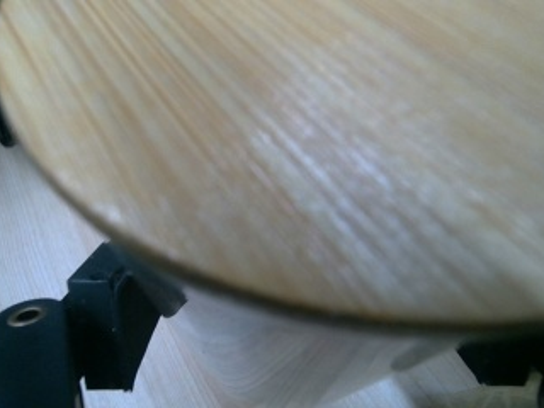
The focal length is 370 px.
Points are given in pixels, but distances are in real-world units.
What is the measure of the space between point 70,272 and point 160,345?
8.5 centimetres

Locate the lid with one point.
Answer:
(339,138)

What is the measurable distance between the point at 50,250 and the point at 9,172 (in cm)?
8.9

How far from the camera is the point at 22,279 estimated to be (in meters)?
0.248

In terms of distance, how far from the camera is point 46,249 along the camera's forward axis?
0.262 m

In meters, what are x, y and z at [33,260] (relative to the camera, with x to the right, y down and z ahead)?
(-0.171, 0.041, 0.256)

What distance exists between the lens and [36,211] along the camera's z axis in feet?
0.911

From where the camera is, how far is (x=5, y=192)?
285mm

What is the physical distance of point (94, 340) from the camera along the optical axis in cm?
6.8

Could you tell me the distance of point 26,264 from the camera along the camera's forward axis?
25.4 cm

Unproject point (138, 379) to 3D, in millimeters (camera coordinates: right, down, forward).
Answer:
(-81, 107, 220)

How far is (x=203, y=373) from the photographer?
227mm

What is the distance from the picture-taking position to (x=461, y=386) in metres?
0.238

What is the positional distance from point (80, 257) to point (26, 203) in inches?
2.78
